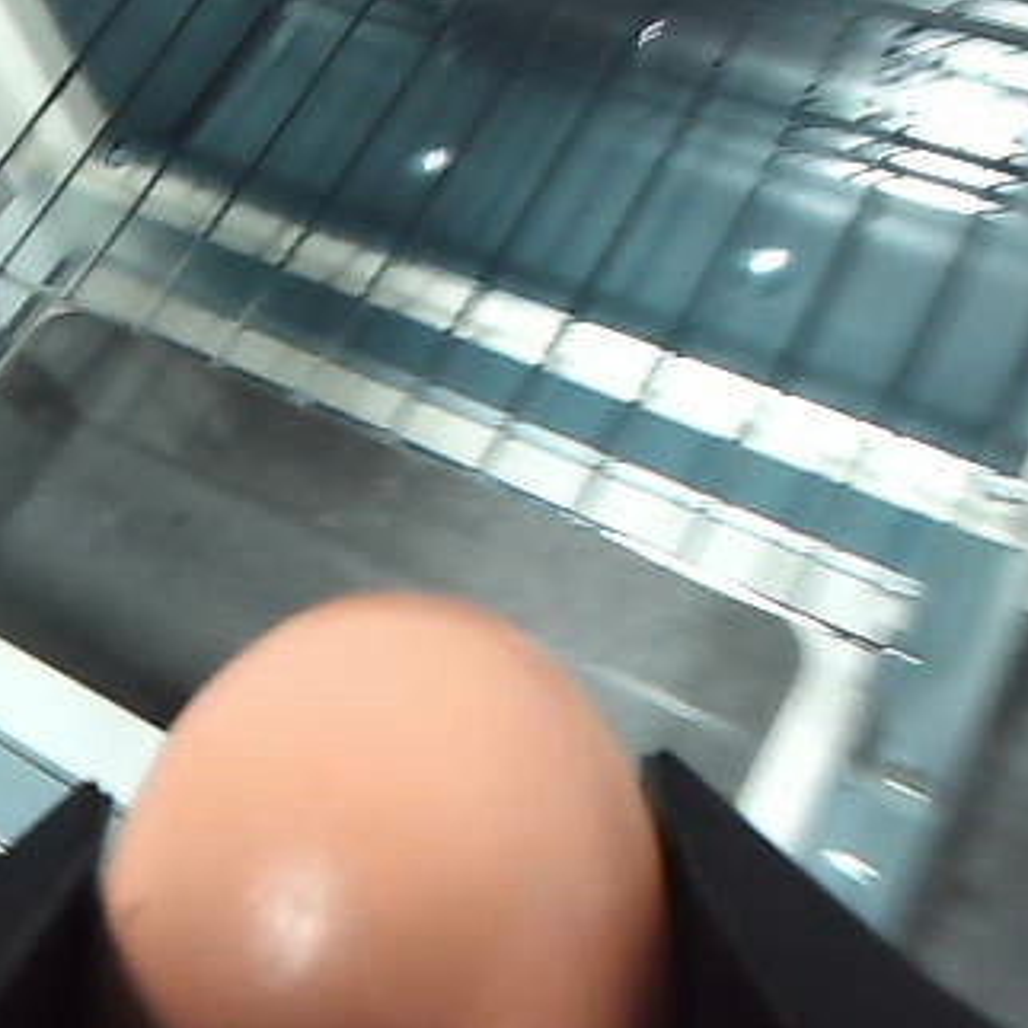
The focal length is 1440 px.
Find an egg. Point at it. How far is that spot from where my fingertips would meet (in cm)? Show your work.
Where the fingertips would meet: at (381, 816), depth ≈ 12.3 cm
Egg: at (384, 988), depth ≈ 8.7 cm
Forward = object depth − fingertip depth = 8.7 − 12.3 = -3.6 cm
Right of the fingertips ≈ 0.0 cm
Down from the fingertips ≈ 0.2 cm
Distance = √(forward² + right² + down²) = √((-3.6)² + 0.0² + 0.2²) = 3.6 cm
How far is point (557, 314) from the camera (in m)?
0.349
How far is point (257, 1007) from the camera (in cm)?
8.8
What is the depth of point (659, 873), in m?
0.103
